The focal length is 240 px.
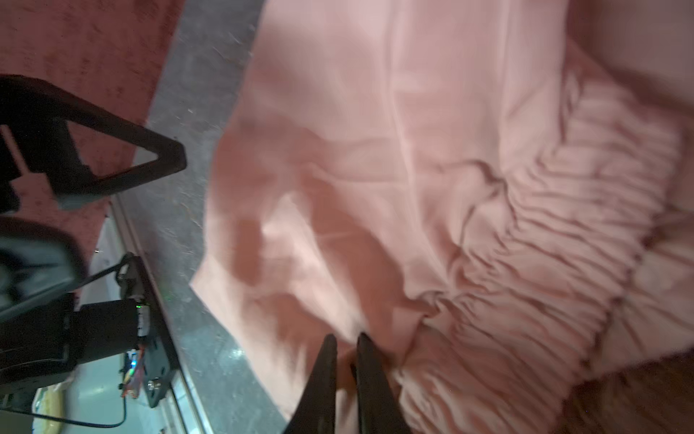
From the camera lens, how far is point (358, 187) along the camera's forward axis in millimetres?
128

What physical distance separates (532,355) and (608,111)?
0.073 metres

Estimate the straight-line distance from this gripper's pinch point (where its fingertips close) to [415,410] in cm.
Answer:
3.1

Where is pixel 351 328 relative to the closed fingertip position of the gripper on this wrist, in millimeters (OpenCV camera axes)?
(4, -6, 3)

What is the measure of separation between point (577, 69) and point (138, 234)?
1.756 ft

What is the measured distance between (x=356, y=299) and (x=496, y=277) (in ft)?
0.171

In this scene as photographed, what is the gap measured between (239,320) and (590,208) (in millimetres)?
139

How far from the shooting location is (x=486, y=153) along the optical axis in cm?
9.1

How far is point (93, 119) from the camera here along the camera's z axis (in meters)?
0.130

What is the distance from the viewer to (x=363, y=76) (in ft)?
0.435

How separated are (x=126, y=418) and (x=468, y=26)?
54.9 centimetres

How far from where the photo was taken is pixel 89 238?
51.3 centimetres

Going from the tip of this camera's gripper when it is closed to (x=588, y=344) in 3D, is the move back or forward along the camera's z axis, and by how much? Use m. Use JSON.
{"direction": "back", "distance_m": 0.018}

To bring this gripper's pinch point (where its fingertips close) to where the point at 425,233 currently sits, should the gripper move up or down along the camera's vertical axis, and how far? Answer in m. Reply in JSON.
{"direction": "up", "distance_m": 0.042}

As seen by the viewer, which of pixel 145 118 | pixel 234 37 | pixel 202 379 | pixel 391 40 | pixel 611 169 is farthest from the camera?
pixel 145 118

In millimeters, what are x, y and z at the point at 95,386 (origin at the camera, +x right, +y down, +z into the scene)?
(-431, 288, 425)

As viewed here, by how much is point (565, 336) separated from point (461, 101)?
8.3 cm

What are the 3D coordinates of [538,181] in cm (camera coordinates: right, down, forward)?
(6.3, -0.9, 7.9)

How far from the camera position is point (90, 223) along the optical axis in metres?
0.502

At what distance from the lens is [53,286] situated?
0.065m

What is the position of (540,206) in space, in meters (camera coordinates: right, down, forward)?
(0.064, -0.001, 0.079)

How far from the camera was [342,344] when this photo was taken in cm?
9.7

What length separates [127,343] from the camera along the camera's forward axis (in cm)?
28.6

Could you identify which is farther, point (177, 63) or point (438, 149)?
point (177, 63)

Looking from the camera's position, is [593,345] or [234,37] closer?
[593,345]

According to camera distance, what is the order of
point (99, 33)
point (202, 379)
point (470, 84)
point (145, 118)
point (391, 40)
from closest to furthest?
1. point (470, 84)
2. point (391, 40)
3. point (202, 379)
4. point (99, 33)
5. point (145, 118)

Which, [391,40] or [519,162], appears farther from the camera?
[391,40]
